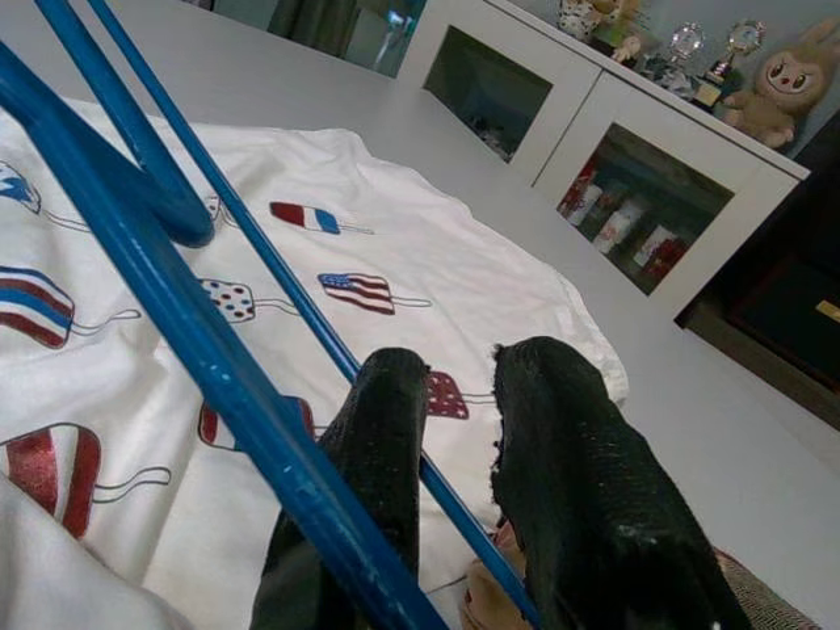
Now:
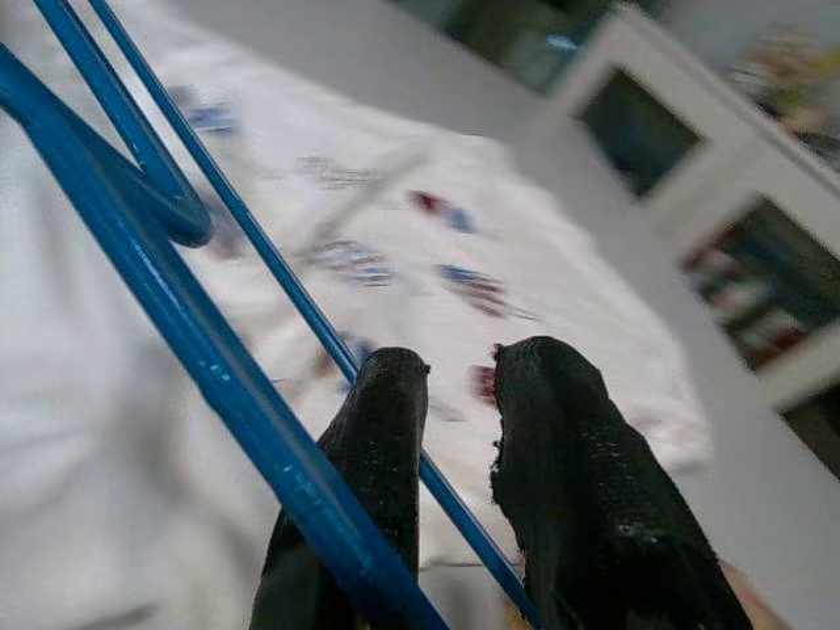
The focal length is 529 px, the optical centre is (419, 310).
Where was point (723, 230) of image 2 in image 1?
[584, 163]
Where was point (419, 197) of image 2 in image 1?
[277, 208]
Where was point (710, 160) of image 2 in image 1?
[562, 103]
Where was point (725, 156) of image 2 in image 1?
[574, 96]
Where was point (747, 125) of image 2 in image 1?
[585, 62]
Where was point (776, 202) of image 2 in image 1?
[628, 128]
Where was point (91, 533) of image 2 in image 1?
out of view
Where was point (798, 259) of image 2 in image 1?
[660, 177]
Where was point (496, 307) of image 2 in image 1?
[385, 304]
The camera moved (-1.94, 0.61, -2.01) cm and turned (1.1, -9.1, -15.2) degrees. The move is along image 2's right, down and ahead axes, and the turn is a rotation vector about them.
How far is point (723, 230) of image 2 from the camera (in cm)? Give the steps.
In image 1: (584, 163)
Lens distortion: small
Without the rotation = (584, 163) rotated by (-1.1, 9.1, 15.2) degrees = (715, 227)
Disparity in x = 715 - 723 = -8 px, too small to triangulate
Depth: about 97.7 cm
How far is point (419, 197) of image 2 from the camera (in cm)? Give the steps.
In image 1: (277, 208)
Lens distortion: small
Without the rotation = (277, 208) rotated by (-1.1, 9.1, 15.2) degrees = (393, 199)
Disparity in x = 393 - 419 = -26 px
Pixels from centre = 393 - 419 = -26 px
Depth = (focal length * move right - pixels from centre * move ahead) / disparity = (529 * (-1.94) - (-26) * (-2.01)) / (-26) = (-1026.26 - 52.26) / (-26) = -1078.52 / (-26) = 41.5 cm
